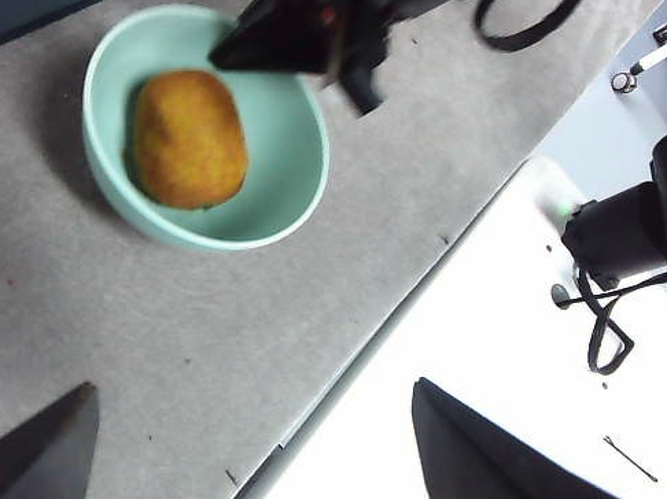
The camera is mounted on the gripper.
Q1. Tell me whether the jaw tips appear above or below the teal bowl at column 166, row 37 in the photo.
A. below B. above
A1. A. below

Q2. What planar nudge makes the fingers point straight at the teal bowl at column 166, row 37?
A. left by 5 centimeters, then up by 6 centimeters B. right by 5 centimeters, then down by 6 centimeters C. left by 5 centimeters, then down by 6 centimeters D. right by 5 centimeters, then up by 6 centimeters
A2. A. left by 5 centimeters, then up by 6 centimeters

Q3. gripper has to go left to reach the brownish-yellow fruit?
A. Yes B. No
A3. A. Yes

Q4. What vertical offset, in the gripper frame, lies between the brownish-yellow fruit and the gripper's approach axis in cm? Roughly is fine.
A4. up by 1 centimeter

